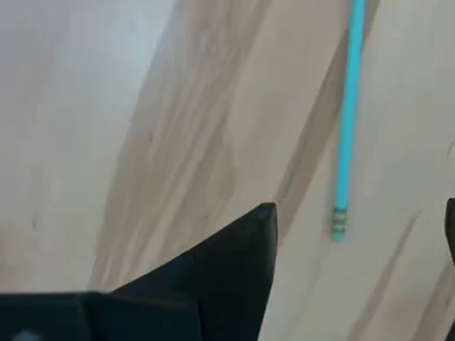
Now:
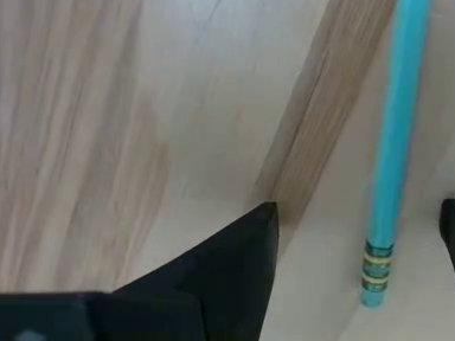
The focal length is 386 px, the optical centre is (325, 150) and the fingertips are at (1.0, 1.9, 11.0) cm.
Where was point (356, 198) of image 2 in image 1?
[328, 185]
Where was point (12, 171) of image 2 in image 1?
[148, 184]
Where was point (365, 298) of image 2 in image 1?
[334, 237]
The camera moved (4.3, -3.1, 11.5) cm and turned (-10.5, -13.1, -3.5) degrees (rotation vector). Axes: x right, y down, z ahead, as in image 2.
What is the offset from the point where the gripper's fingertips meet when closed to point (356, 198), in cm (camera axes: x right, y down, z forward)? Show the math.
In image 1: (328, 185)
Lens distortion: small
With the camera's turn undone = (328, 185) rotated by (10.5, 13.1, 3.5) degrees = (418, 117)
Parallax in y = 117 − 198 = -81 px
Pixels from centre = 117 − 150 = -33 px
Depth = (focal length × move down − pixels from centre × move ahead) / parallax = (386 × (-3.1) − (-33) × 11.5) / (-81) = (-1196.6 − (-379.5)) / (-81) = -817.1 / (-81) = 10.1 cm
Right of the camera = (x − centre x) × depth / focal length = (356 − 325) × 10.1 / 386 = 0.8 cm
Down from the camera = (y − centre y) × depth / focal length = (198 − 150) × 10.1 / 386 = 1.3 cm
Offset = (right, down, depth) − fingertips = (0.8, 1.3, 10.1) − (1.0, 1.9, 11.0) = (-0.2, -0.6, -0.9) cm
Would the fingertips close on that exact spot? yes
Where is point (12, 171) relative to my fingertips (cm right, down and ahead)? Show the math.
In image 1: (148, 184)
Lens distortion: small
With the camera's turn undone = (148, 184) rotated by (10.5, 13.1, 3.5) degrees = (247, 105)
Parallax in x = 247 − 12 = 235 px
Pixels from centre = 247 − 325 = -78 px
Depth = (focal length × move right − pixels from centre × move ahead) / parallax = (386 × 4.3 − (-78) × 11.5) / 235 = (1659.8 − (-897)) / 235 = 2556.8 / 235 = 10.9 cm
Right of the camera ≈ -9.0 cm
Down from the camera ≈ 0.6 cm
Offset = (right, down, depth) − fingertips = (-9.0, 0.6, 10.9) − (1.0, 1.9, 11.0) = (-10.0, -1.3, -0.1) cm
Would the fingertips close on that exact spot? no
